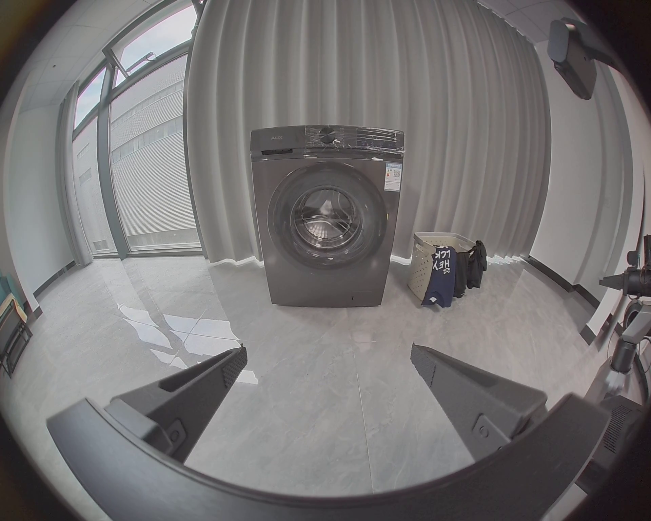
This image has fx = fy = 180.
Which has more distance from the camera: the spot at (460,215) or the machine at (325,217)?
the spot at (460,215)

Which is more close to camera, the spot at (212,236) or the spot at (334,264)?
the spot at (334,264)

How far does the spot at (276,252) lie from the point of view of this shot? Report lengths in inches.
30.8 in

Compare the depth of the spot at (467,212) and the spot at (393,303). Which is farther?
the spot at (467,212)

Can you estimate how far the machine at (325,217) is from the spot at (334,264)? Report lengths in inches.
8.5 in

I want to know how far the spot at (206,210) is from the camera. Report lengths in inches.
45.9 in

